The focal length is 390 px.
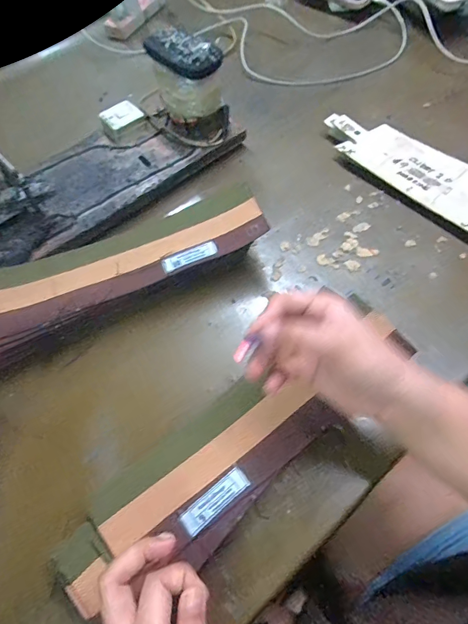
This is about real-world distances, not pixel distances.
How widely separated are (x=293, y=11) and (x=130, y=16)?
0.301 metres

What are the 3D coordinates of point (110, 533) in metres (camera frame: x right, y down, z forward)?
(-0.093, 0.167, 0.293)

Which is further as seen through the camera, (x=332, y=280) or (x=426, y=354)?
(x=332, y=280)

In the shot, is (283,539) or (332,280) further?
(332,280)

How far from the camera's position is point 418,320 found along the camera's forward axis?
0.391 m

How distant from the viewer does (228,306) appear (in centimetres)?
41.6

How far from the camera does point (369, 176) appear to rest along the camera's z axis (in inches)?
18.79

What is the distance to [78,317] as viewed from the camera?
38.5 centimetres

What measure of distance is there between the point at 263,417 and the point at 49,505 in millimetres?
194

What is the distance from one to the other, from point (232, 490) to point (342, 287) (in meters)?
0.230

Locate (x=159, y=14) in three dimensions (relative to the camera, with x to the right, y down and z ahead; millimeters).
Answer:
(-147, -588, 768)

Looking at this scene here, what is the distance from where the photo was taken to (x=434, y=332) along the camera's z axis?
1.265 feet

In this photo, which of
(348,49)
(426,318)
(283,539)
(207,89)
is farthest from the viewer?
(348,49)

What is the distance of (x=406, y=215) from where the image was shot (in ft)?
1.473

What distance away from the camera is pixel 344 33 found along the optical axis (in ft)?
2.177

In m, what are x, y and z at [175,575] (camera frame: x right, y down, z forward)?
(-0.037, 0.165, 0.243)

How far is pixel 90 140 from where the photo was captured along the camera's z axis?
1.722 ft

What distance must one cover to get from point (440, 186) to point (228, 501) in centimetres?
41.0

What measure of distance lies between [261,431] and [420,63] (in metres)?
0.626

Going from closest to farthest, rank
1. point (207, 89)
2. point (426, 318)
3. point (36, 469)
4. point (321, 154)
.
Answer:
1. point (36, 469)
2. point (426, 318)
3. point (207, 89)
4. point (321, 154)

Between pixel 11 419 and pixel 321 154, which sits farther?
pixel 321 154

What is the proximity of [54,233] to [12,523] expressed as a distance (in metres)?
0.289

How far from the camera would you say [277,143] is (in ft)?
1.737
